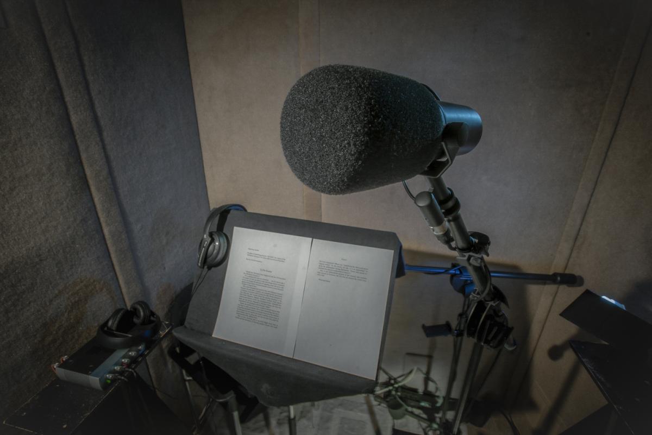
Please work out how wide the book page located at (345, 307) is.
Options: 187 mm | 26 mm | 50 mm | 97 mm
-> 187 mm
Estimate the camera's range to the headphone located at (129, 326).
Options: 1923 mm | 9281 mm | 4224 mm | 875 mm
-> 875 mm
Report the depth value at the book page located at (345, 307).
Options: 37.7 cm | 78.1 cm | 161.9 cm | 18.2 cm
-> 78.1 cm
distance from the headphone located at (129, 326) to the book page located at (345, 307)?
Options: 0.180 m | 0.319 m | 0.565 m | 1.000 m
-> 0.565 m
